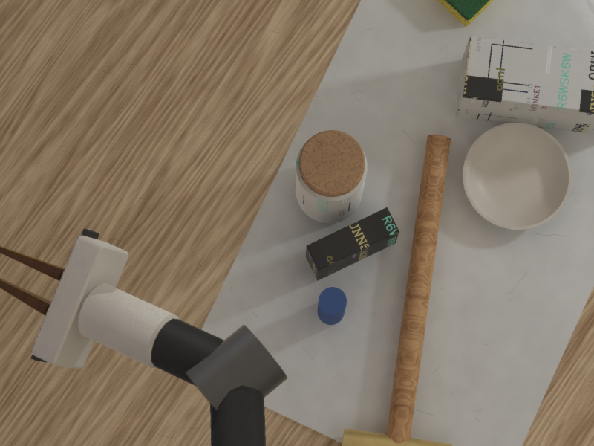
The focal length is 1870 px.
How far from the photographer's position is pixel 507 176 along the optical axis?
195.3 centimetres

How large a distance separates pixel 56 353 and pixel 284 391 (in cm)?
40.7

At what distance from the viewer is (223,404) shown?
1493 mm

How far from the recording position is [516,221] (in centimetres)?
193.6

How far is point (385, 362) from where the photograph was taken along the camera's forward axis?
1.923 meters

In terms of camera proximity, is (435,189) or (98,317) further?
(435,189)

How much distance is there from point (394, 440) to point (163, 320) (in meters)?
0.425

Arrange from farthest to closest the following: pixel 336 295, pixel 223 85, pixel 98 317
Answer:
1. pixel 223 85
2. pixel 336 295
3. pixel 98 317

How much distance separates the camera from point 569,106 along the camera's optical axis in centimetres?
187.6

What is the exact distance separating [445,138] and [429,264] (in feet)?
0.435

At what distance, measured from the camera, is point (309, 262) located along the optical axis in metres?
1.930

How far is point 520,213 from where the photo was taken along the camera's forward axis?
1.944 meters

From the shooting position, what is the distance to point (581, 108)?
6.154 feet

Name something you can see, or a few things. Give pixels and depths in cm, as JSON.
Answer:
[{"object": "bowl", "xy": [517, 176], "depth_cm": 195.3}, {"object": "jar", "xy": [330, 176], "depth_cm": 180.5}]

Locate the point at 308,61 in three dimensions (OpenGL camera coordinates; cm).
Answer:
(1.2, 17.1, -198.0)

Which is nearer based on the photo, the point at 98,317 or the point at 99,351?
the point at 98,317

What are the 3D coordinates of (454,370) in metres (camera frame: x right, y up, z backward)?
(0.161, -0.151, -1.921)

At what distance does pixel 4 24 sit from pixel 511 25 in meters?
0.538
